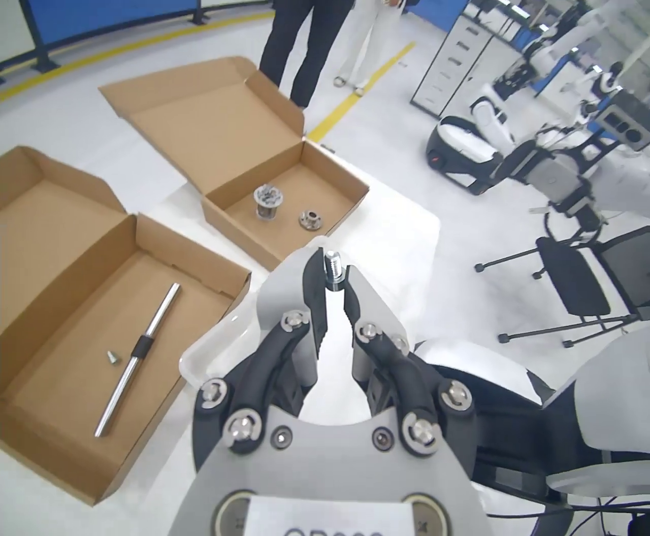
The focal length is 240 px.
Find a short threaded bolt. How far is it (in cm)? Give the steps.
Position in the image: (331, 261)
Opposite edges: (333, 251), (336, 291)
Apparent size = √((336 - 333)² + (291 - 251)²) = 40 px
Real size ≈ 2.2 cm
Depth = focal length · real size / apparent size = 240 · 2.2 / 40 = 13.2 cm
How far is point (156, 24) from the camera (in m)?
1.934
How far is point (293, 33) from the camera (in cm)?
139.5
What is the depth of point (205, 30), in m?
2.096
